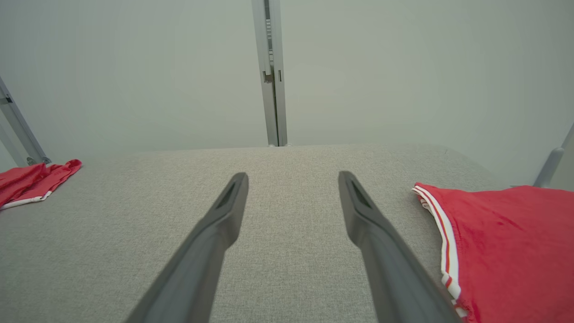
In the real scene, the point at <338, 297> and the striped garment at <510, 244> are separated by 192 millimeters, point to point.
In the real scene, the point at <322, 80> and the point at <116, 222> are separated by 654 millimeters, point to point.
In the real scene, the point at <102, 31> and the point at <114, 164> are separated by 500 millimeters, point to point.
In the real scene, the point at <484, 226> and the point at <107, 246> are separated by 464 millimeters, point to point.
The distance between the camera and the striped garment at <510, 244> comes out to 234 millimeters.
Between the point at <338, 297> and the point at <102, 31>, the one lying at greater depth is the point at <102, 31>.
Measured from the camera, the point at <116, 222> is 329 millimeters away.
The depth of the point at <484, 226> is 253 millimeters.
